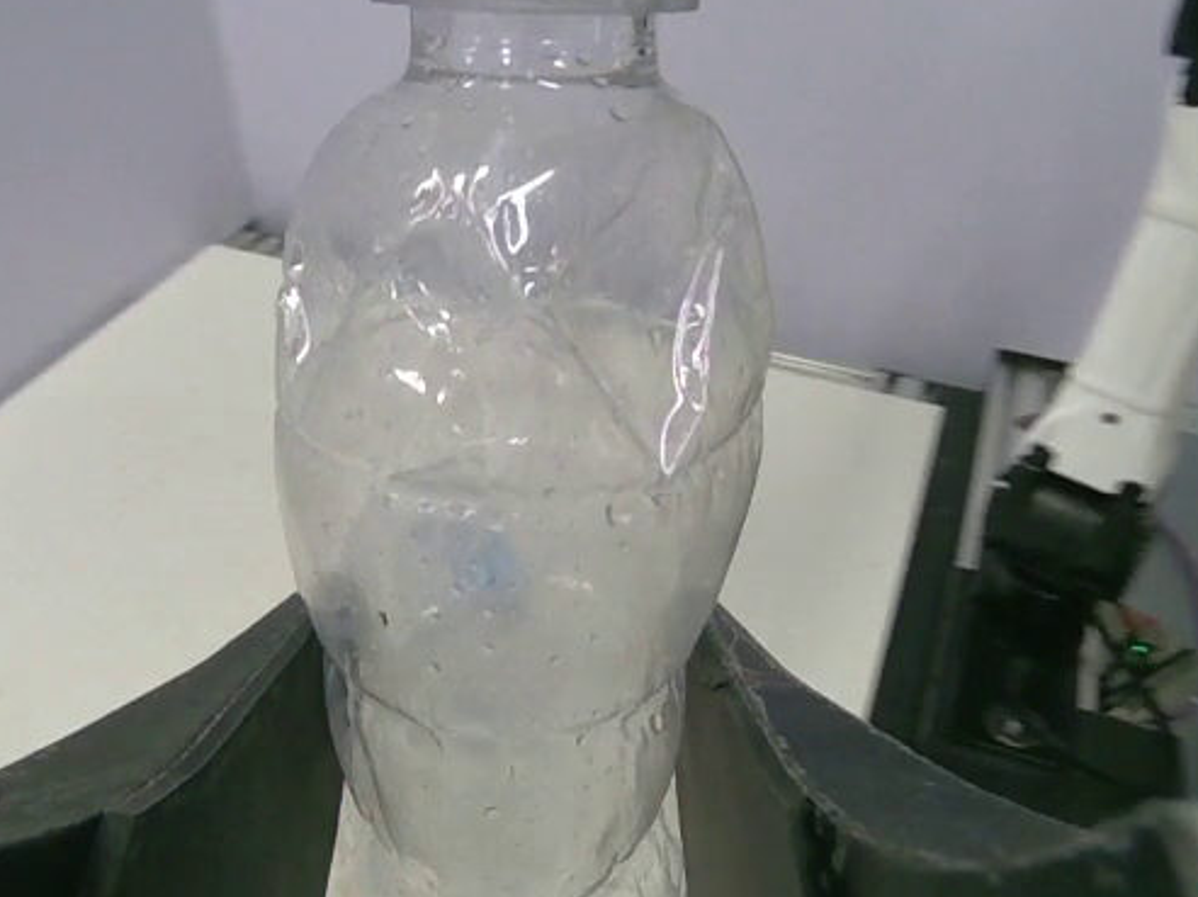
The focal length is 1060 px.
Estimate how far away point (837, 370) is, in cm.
89.9
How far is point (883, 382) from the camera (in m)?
0.88
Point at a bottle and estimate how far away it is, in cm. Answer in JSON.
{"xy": [521, 358], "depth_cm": 9.6}
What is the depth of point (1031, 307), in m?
0.83
